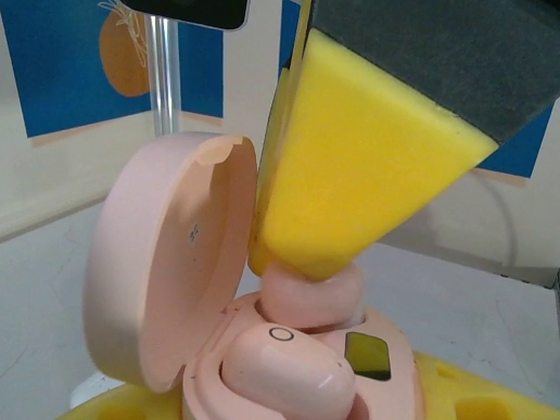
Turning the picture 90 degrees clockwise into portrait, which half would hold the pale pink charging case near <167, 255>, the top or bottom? top
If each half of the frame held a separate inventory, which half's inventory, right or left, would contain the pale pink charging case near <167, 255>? left
